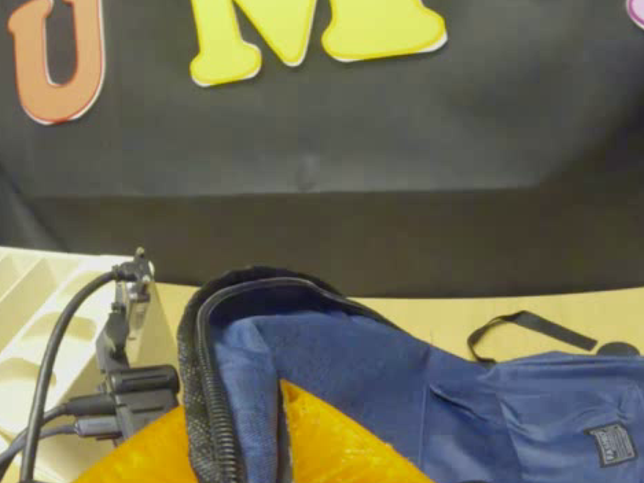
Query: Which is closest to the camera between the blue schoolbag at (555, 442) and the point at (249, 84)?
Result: blue schoolbag at (555, 442)
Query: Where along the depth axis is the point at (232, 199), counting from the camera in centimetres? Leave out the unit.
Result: 60.1
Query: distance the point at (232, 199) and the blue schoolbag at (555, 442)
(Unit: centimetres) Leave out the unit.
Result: 51.5
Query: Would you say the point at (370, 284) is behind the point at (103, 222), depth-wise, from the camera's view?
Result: No
